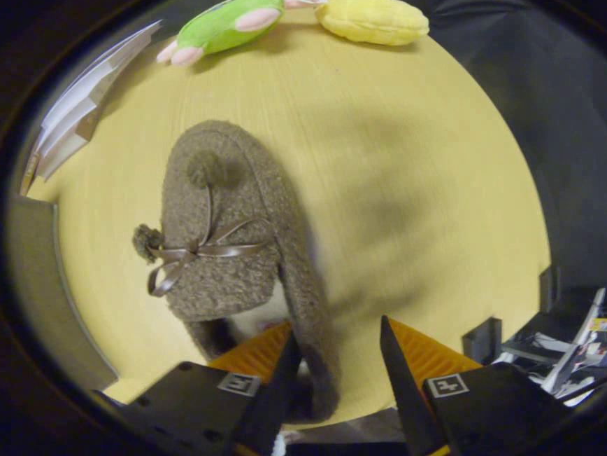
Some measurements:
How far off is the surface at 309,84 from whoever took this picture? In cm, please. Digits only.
20.2
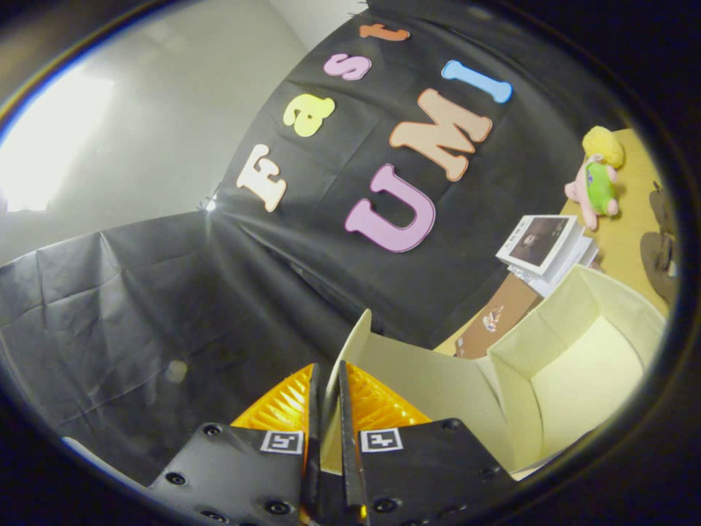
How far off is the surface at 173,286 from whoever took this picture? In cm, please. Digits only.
83.7
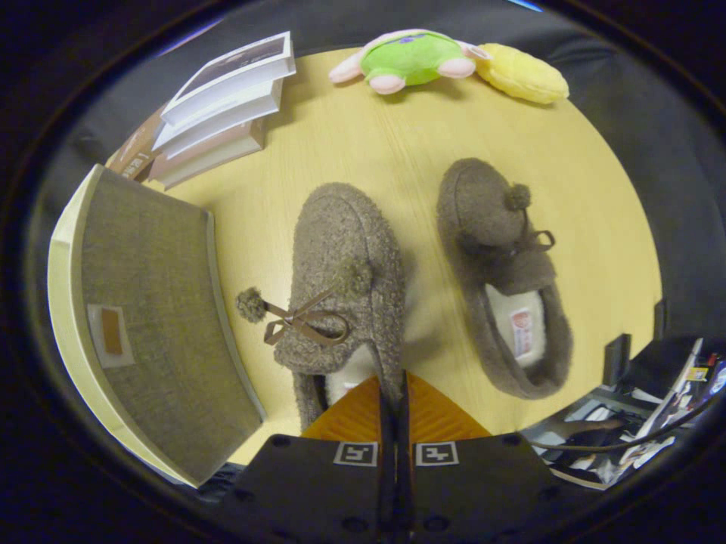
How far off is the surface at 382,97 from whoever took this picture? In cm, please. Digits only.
25.8
